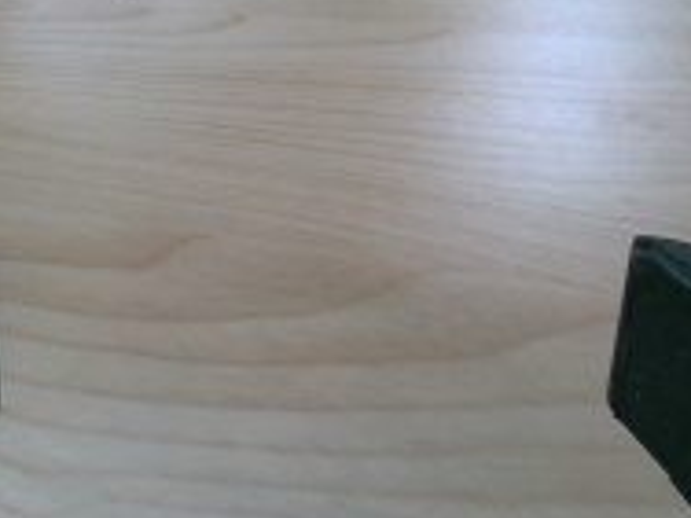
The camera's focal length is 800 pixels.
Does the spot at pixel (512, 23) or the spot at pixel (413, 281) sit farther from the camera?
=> spot at pixel (512, 23)
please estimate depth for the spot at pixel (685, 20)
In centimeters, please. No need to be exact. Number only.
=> 25
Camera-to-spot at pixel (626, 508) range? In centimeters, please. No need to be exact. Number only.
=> 15
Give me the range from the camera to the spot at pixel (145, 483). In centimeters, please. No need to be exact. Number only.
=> 15
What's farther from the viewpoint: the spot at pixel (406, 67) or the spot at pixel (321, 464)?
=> spot at pixel (406, 67)
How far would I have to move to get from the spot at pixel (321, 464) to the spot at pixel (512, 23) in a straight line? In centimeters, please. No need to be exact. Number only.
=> 16
